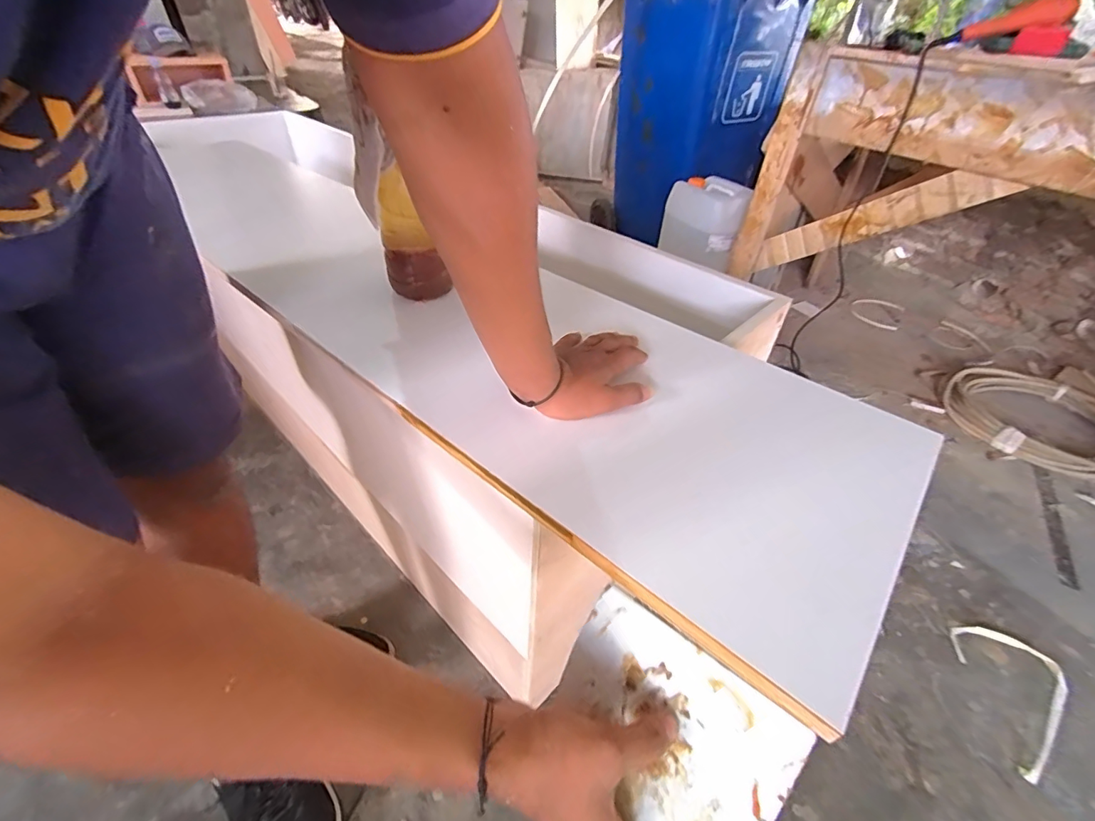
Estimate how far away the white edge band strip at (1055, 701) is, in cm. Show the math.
Opposite edges: (951, 626), (1037, 785)
Real size ≈ 31.7 cm
Size in the image = √((1037 - 951)² + (785 - 626)²) = 181 px
Focal length ≈ 470 px
Distance from the camera = focal length × real size / size in the image = 470 × 31.7 / 181 = 82.3 cm
